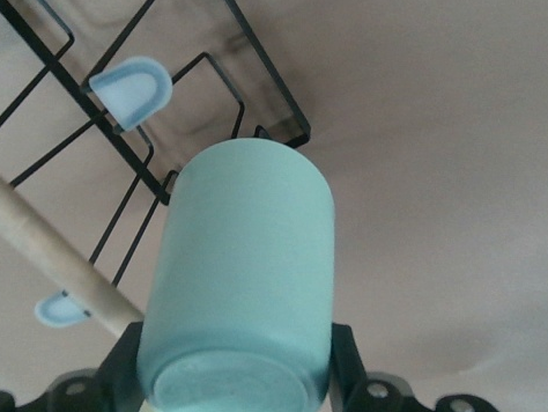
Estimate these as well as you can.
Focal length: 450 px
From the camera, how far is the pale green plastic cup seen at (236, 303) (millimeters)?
121
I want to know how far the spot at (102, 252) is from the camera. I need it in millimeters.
408
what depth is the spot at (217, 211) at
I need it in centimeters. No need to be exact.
15
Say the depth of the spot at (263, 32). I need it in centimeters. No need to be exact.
28
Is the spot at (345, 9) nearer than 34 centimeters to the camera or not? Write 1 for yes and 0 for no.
1
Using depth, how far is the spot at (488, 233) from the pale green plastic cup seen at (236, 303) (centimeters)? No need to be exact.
30
